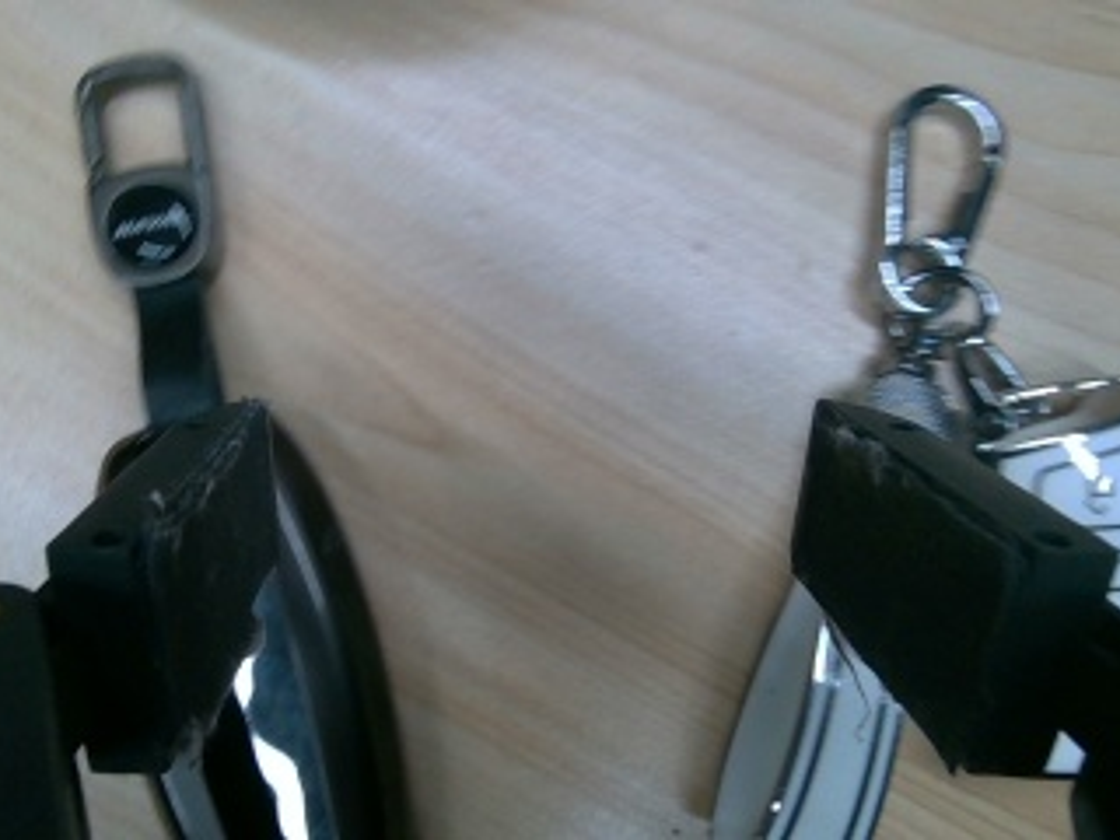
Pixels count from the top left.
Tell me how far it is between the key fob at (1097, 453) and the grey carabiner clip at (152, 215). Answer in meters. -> 0.164
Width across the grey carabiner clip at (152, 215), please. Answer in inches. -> 0.8
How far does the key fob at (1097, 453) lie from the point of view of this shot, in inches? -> 4.9
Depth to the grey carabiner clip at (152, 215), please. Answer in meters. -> 0.131
